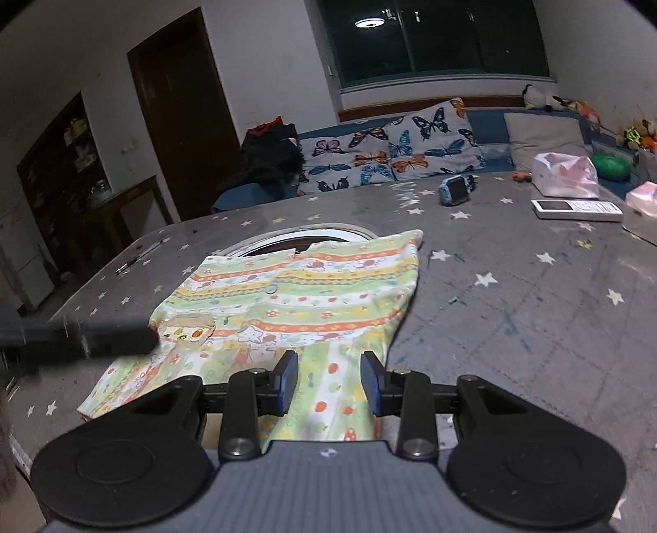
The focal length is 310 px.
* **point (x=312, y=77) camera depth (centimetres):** 182.0
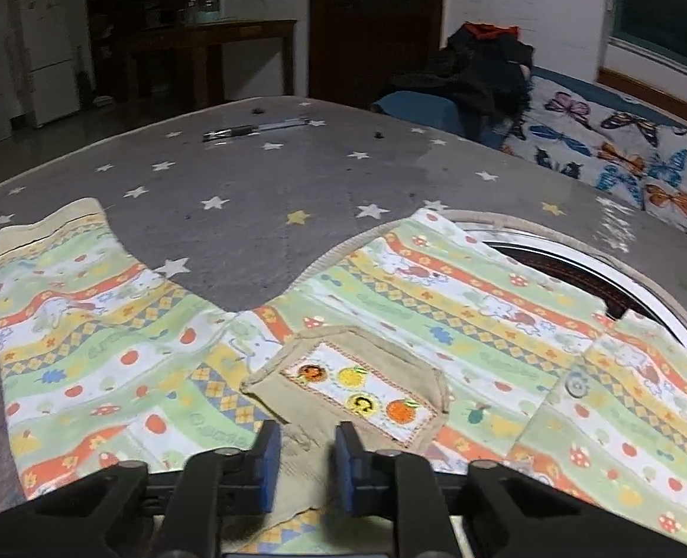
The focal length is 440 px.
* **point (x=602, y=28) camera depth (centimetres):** 151.4
